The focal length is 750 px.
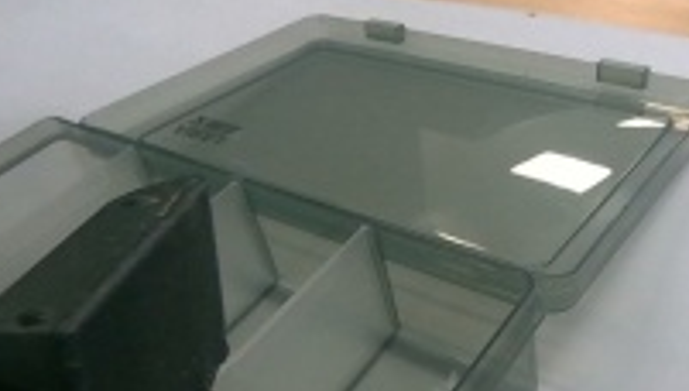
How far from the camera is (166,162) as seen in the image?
0.24 metres

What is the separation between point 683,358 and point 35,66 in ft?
1.19

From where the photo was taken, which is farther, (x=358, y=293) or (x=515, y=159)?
(x=515, y=159)

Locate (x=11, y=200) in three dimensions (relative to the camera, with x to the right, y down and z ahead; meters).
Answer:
(-0.109, 0.002, 0.267)

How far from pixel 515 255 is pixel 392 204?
0.05 meters

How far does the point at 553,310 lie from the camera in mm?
178

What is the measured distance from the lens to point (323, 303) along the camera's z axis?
18.5cm

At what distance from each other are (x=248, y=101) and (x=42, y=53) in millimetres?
163

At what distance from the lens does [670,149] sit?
236 mm

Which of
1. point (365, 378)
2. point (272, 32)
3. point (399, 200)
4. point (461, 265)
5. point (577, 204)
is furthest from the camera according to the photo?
point (272, 32)

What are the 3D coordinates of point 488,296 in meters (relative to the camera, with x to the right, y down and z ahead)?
(0.034, 0.024, 0.173)

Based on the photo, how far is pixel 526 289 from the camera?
162 millimetres

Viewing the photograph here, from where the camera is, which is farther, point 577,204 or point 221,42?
point 221,42

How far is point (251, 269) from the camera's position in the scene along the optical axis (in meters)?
0.23

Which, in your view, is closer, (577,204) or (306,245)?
(306,245)

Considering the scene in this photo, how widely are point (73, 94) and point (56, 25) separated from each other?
0.10m

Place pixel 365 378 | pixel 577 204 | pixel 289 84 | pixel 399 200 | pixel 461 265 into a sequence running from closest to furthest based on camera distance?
pixel 461 265
pixel 365 378
pixel 577 204
pixel 399 200
pixel 289 84

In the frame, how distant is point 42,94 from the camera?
39.7 centimetres

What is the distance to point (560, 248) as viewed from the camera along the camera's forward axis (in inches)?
8.91

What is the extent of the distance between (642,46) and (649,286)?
146 mm

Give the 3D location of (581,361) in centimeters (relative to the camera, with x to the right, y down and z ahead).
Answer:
(6.4, 4.5, 19.3)

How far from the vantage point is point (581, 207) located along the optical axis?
9.54 inches

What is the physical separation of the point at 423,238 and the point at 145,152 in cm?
10.5
